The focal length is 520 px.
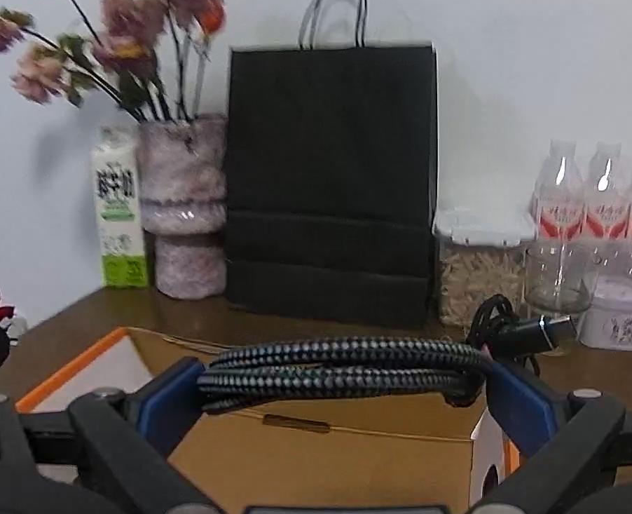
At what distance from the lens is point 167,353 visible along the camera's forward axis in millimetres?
455

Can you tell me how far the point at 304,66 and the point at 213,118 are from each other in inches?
6.48

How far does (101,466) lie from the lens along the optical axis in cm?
7.2

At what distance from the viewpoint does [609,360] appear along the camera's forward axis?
1.672 feet

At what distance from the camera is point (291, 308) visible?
0.66 metres

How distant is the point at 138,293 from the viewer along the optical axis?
2.417ft

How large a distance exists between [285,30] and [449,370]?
652mm

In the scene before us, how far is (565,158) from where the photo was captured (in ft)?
1.92

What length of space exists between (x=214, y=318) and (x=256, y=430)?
0.25 meters

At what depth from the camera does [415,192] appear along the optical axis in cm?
57.3

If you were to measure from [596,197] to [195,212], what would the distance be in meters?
0.52

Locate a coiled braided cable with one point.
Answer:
(347, 363)

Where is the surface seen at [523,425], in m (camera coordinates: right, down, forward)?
(0.047, 0.039, 0.108)

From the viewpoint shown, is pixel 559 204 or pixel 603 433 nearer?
pixel 603 433

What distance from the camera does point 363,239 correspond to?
610 millimetres

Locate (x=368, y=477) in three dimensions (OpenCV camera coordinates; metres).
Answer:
(0.038, 0.166, 0.368)

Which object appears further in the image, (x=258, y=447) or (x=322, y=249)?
(x=322, y=249)

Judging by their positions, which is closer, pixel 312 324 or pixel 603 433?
pixel 603 433
